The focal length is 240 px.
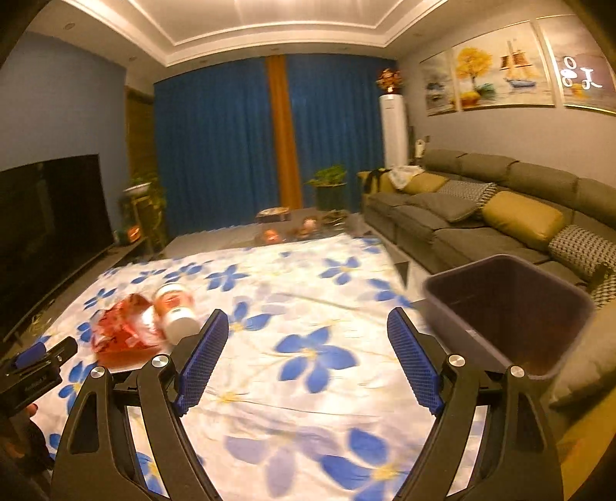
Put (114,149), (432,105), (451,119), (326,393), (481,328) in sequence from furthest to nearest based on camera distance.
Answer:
(432,105)
(451,119)
(114,149)
(481,328)
(326,393)

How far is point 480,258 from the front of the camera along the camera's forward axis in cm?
100.1

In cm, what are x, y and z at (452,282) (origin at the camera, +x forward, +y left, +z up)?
(31.6, -22.5, -4.7)

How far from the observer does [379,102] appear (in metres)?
2.852

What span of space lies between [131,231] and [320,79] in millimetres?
2978

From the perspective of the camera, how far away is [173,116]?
2.569 meters

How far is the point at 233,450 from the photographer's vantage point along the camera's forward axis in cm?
15.4

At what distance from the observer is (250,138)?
9.420 ft

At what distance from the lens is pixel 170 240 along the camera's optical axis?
3028 millimetres

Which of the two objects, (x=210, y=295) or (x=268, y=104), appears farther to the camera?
(x=268, y=104)

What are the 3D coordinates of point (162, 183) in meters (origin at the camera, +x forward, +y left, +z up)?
(2.875, 2.063, 0.990)

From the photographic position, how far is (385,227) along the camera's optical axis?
2.241m

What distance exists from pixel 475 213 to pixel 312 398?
1.784 meters

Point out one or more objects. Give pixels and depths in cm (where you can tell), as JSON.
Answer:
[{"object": "potted plant", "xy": [327, 185], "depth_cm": 130.8}, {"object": "low table", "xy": [292, 227]}, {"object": "grey sofa", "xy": [481, 215], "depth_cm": 139.7}, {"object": "wrapper", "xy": [123, 328], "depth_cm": 24.6}, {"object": "purple-grey bin", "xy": [508, 311]}]

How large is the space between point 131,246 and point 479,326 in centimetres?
223.9

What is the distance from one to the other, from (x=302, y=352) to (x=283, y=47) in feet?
11.249

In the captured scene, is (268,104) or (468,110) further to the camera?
(268,104)

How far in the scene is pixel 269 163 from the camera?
119.14 inches
